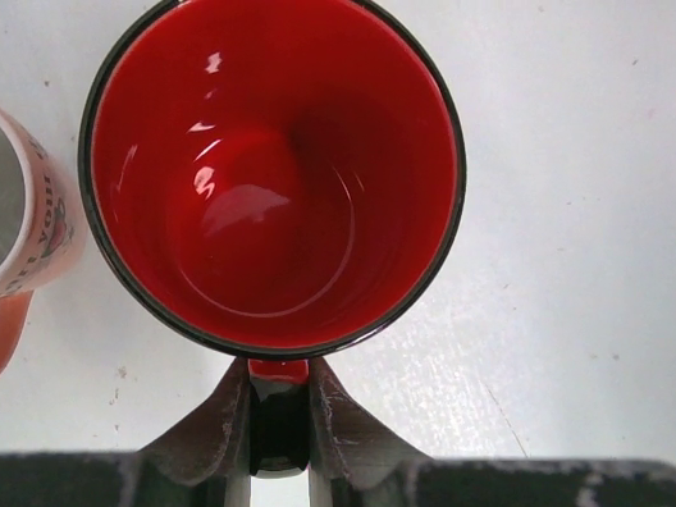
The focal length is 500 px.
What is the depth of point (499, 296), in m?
0.25
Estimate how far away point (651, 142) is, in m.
0.25
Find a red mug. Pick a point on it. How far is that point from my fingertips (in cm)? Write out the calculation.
Where the fingertips would meet: at (283, 370), depth ≈ 14.9 cm
Red mug: at (273, 152), depth ≈ 16.5 cm
Ahead = object depth - fingertip depth = 16.5 - 14.9 = 1.6 cm
Right of the fingertips ≈ -0.4 cm
Down from the fingertips ≈ -7.0 cm
Distance = sqrt(ahead^2 + right^2 + down^2) = sqrt(1.6^2 + (-0.4)^2 + (-7.0)^2) = 7.2 cm
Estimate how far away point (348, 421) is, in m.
0.10
